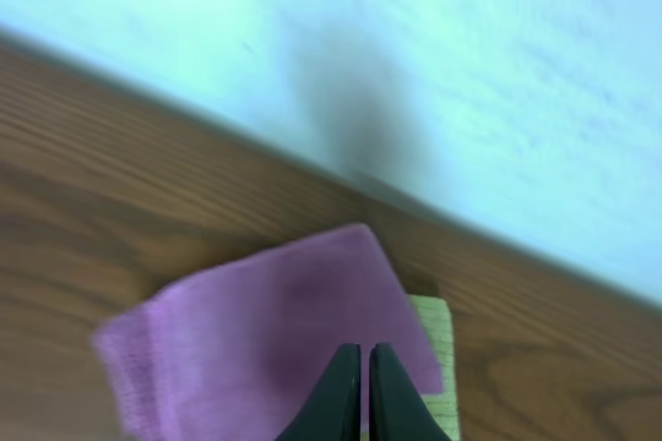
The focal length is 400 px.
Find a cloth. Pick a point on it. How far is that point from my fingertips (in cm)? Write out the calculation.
Where the fingertips would meet: at (358, 362), depth ≈ 9.5 cm
Cloth: at (216, 354), depth ≈ 19.6 cm
Forward = object depth - fingertip depth = 19.6 - 9.5 = 10.1 cm
Right of the fingertips ≈ -7.1 cm
Down from the fingertips ≈ 3.2 cm
Distance = sqrt(forward^2 + right^2 + down^2) = sqrt(10.1^2 + (-7.1)^2 + 3.2^2) = 12.8 cm
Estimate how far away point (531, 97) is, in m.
0.249
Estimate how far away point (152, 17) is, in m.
0.258
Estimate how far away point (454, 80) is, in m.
0.251
